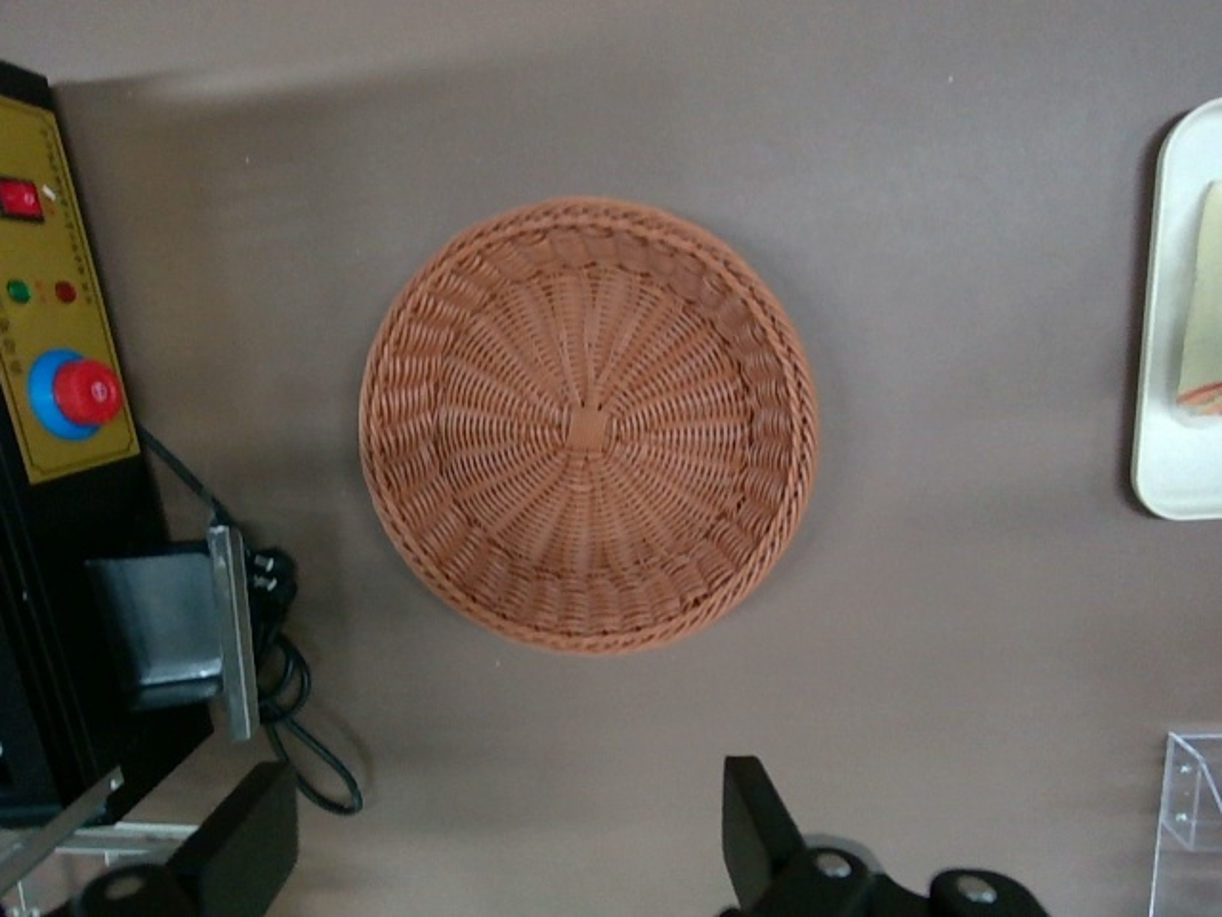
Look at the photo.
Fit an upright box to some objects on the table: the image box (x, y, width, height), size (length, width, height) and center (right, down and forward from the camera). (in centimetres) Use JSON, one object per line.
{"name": "round wicker basket", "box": [359, 199, 458, 454], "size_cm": [28.0, 27.9, 5.8], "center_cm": [-1.4, -1.8, 49.3]}

